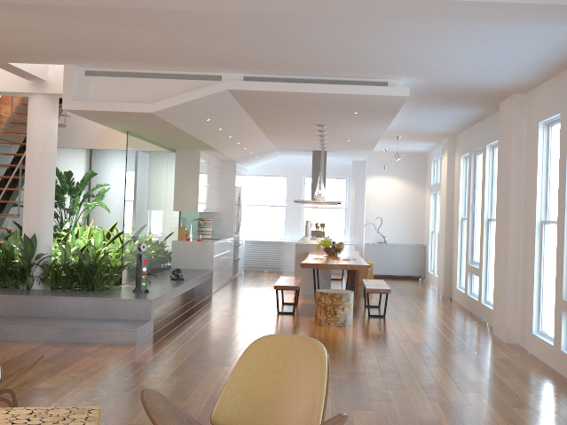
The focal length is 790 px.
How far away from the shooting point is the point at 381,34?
5.88 m

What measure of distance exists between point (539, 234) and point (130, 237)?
5.09 metres

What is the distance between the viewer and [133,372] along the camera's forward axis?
6.49 meters

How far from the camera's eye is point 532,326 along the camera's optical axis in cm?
776

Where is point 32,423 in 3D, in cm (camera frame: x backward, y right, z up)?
(-302, -93, -79)

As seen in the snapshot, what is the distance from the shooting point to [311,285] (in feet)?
42.0

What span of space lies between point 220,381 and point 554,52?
12.3 feet

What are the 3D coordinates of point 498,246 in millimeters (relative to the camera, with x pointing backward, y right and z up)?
(-8914, 2470, -389)

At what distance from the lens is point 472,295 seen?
1138 centimetres

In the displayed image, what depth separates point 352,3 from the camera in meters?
4.75

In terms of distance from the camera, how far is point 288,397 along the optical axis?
146 inches

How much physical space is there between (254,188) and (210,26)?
39.4 ft

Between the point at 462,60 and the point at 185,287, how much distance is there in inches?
199

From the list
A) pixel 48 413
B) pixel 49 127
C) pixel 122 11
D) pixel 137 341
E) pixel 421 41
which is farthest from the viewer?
pixel 49 127

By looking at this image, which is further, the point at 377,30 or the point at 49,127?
the point at 49,127

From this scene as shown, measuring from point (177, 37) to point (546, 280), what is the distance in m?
4.20

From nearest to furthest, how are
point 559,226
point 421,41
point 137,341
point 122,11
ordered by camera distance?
1. point 122,11
2. point 421,41
3. point 559,226
4. point 137,341

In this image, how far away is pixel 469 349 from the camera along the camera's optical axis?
7.97m

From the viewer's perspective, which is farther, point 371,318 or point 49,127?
point 371,318

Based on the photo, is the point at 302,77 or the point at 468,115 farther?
the point at 468,115

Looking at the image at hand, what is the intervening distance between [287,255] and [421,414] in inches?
491

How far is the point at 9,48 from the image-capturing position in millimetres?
7185

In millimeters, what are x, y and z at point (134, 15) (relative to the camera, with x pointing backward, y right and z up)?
(-5705, -1064, 1413)
